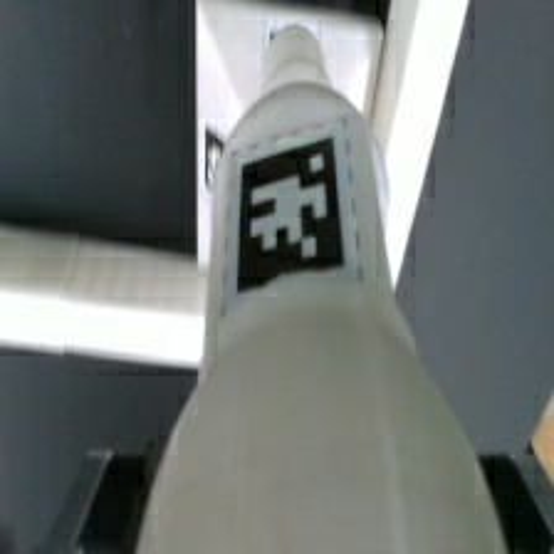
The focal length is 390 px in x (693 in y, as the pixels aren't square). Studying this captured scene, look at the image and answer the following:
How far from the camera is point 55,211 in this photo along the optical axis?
0.211 m

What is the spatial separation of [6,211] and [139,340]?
3.22 inches

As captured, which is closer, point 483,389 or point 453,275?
point 453,275

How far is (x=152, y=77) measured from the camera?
19.0cm

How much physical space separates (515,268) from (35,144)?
280 millimetres

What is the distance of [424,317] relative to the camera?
10.17 inches

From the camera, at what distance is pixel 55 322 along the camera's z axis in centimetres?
19.9

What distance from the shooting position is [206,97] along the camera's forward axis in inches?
7.38

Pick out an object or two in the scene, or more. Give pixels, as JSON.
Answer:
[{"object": "bulb", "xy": [298, 372]}]

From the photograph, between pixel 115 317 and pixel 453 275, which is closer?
pixel 115 317

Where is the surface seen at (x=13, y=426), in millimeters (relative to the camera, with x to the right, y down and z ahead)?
(-181, 59, 265)

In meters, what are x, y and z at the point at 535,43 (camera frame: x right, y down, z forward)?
(0.129, -0.066, 0.199)

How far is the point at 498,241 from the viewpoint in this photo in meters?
0.241

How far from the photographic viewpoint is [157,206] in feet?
0.704

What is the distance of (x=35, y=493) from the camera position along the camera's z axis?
291mm

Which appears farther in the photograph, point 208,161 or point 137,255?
point 137,255

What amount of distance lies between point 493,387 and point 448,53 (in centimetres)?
17.9

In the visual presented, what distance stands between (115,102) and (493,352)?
0.256 m
